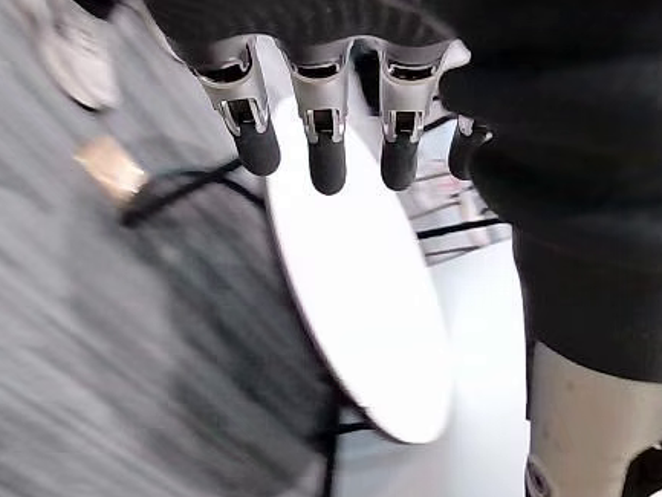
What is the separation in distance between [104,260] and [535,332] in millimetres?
881

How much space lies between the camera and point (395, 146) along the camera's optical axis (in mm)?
173

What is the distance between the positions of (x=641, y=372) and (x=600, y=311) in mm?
12

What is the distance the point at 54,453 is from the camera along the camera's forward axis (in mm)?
696

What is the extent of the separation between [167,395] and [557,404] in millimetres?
893

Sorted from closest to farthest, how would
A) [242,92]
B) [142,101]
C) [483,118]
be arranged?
1. [483,118]
2. [242,92]
3. [142,101]

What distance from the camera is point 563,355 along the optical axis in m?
0.071

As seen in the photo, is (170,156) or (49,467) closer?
(49,467)

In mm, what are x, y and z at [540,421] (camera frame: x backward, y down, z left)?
(-81, 32, -39)

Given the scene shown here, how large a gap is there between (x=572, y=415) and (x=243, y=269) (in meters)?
1.067

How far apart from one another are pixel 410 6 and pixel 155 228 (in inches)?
37.31

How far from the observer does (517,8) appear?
5.2 cm

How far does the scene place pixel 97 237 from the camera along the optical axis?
84.7cm

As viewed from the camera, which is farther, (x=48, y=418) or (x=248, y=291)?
(x=248, y=291)

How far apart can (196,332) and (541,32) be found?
97.0 centimetres

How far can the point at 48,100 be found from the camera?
851mm

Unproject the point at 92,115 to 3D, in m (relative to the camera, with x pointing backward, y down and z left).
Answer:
(-0.911, -0.234, 0.424)

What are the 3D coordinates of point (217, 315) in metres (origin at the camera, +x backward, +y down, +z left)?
(-1.012, 0.147, 0.241)

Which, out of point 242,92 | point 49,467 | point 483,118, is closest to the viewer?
point 483,118

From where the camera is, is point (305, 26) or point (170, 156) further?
point (170, 156)

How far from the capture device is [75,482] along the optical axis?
70.5cm

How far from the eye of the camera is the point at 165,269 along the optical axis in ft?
3.082

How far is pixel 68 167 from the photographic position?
84.3cm
